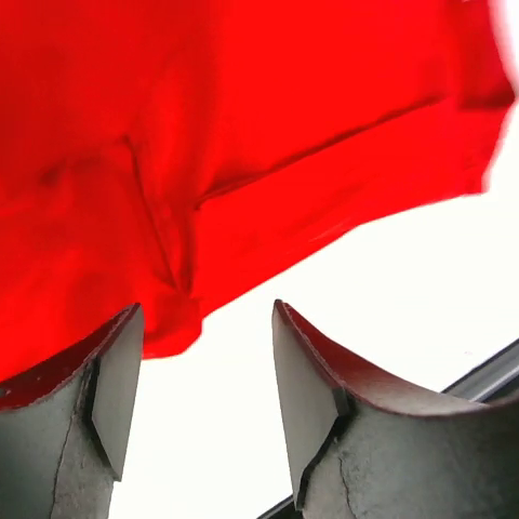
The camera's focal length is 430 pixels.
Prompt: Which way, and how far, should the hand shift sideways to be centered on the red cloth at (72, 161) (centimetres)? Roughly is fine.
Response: left 5

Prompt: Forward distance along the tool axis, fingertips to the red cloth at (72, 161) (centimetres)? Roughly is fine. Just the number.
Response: 5

